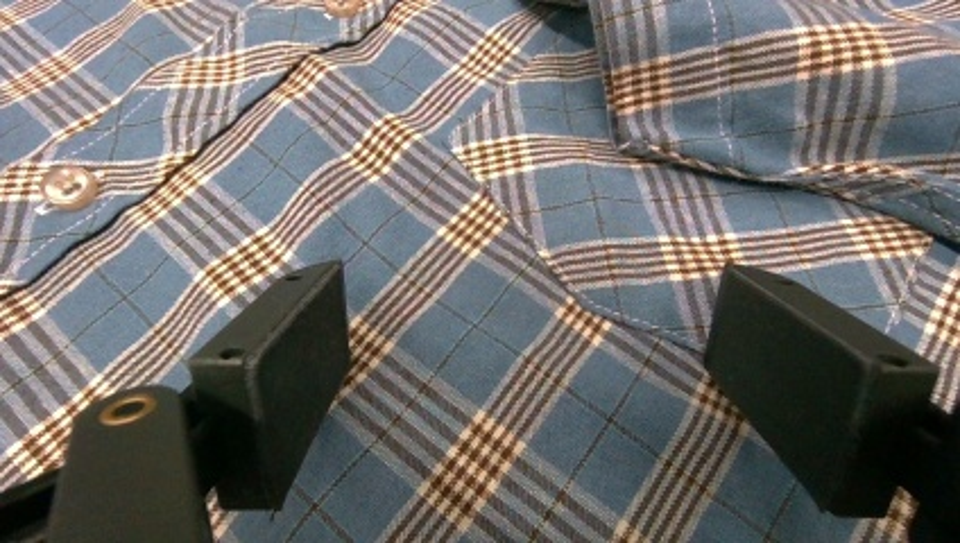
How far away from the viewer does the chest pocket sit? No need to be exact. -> 12 centimeters.
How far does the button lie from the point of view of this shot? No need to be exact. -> 12 centimeters.
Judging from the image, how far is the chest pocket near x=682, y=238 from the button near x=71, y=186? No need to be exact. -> 15 centimeters.
